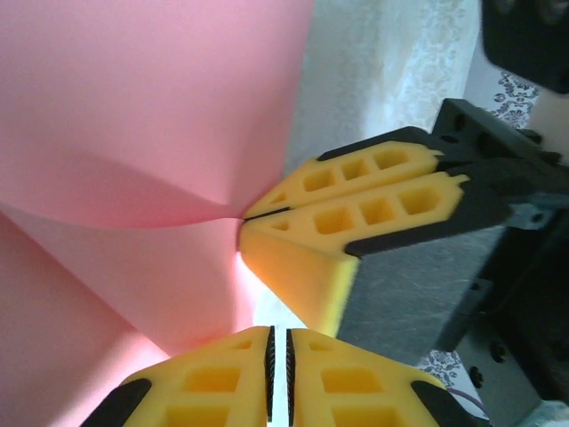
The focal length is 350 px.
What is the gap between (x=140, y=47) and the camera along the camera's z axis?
72 millimetres

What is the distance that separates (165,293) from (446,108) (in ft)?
0.402

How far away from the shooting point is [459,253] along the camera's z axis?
0.082m

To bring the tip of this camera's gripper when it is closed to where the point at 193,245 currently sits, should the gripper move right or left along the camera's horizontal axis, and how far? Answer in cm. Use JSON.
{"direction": "left", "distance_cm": 2.5}

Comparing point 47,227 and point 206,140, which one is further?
point 206,140

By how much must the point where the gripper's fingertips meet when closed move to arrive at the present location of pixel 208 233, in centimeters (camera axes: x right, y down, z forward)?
(-2.2, -2.9, 1.1)

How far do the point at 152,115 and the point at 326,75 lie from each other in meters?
0.087

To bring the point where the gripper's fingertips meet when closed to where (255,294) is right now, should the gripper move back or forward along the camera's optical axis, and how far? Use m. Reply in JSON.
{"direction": "forward", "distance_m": 0.044}

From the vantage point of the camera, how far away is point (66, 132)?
6.4cm

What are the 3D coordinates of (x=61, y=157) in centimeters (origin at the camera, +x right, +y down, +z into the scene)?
(-4.0, -1.1, 6.4)

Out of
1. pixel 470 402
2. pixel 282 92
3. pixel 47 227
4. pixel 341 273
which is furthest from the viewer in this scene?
pixel 470 402

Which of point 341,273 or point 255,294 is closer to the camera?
point 341,273

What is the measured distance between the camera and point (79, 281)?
74mm

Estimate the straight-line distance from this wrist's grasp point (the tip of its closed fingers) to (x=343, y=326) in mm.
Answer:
18

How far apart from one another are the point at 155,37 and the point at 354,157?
7.1 cm

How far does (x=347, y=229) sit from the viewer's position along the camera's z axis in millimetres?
98

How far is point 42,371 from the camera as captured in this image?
0.235ft

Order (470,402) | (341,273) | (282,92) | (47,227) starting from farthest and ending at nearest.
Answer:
(470,402)
(282,92)
(341,273)
(47,227)

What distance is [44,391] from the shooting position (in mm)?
73

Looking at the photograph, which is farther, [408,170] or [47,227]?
[408,170]

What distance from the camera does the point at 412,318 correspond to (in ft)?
0.322

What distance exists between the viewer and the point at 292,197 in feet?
0.364

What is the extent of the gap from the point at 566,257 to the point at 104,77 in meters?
0.117

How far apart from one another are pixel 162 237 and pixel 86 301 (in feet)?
0.074

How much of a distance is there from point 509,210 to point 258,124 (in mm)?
73

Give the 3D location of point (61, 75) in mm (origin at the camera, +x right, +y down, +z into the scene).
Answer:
(-38, -25, 61)

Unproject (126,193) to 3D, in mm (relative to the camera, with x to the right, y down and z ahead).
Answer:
(-34, -5, 78)
